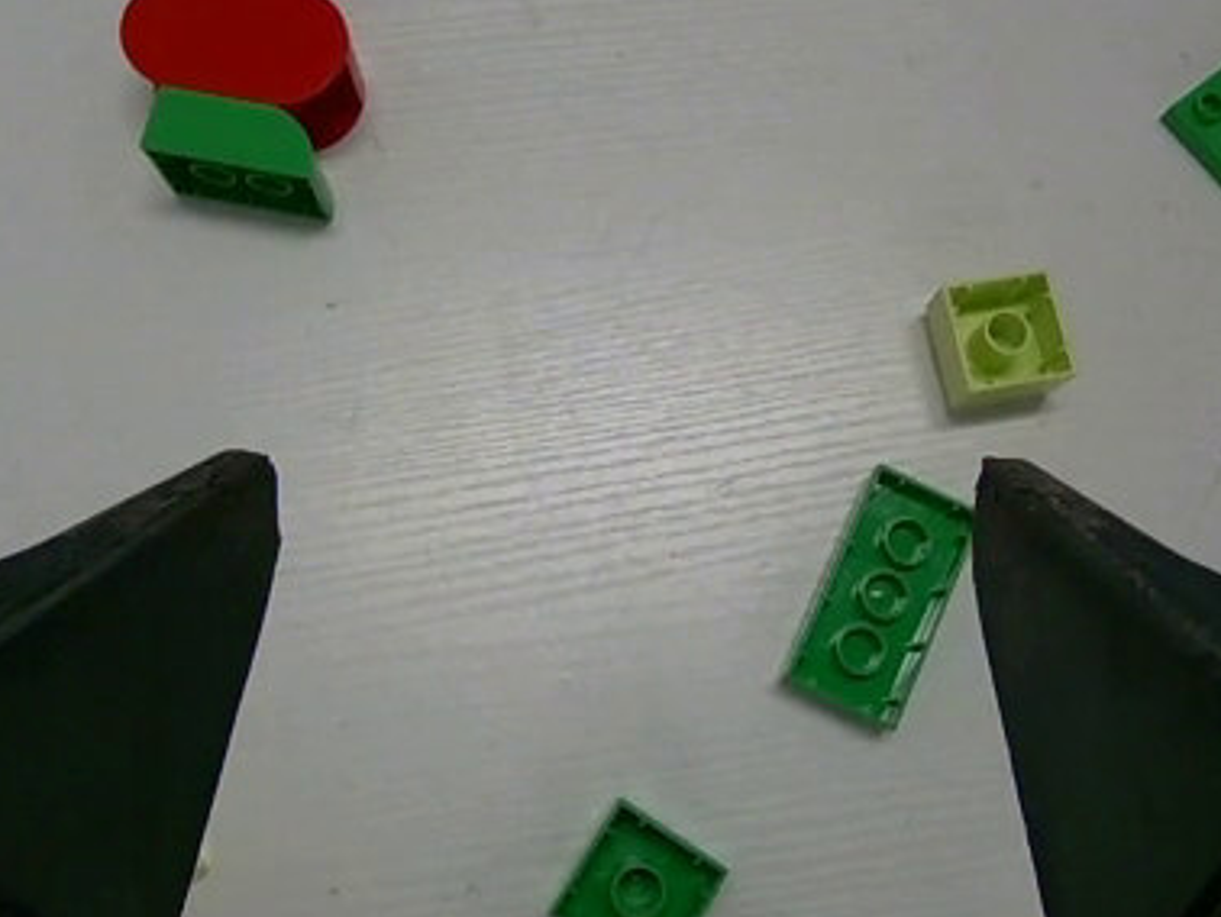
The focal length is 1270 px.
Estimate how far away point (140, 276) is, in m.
0.362
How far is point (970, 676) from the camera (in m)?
0.344
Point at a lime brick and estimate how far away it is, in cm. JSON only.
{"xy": [999, 340], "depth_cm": 36.3}
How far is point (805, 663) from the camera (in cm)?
33.5
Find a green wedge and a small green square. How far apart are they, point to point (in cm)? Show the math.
Green wedge: at (237, 156), depth ≈ 34.2 cm
Small green square: at (641, 892), depth ≈ 31.1 cm
Offset across the image ≈ 21.6 cm
Depth offset = 34.2 - 31.1 = 3.1 cm
Total distance = sqrt(offset across the image^2 + depth offset^2) = sqrt(21.6^2 + 3.1^2) = 21.8 cm
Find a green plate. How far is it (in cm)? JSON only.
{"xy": [886, 598], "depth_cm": 34.3}
